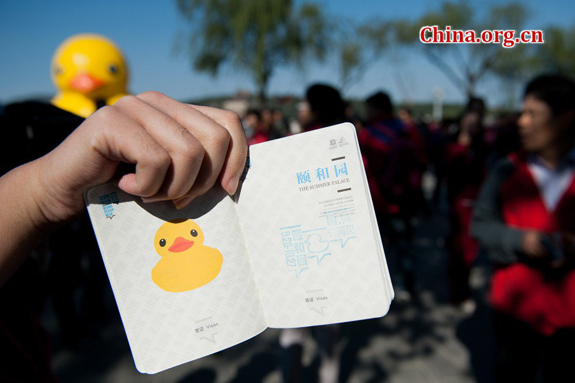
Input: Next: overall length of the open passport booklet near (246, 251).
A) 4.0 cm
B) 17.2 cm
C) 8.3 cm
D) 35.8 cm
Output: B) 17.2 cm
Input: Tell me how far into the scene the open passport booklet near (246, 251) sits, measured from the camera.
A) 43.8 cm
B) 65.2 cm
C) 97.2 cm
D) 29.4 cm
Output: D) 29.4 cm
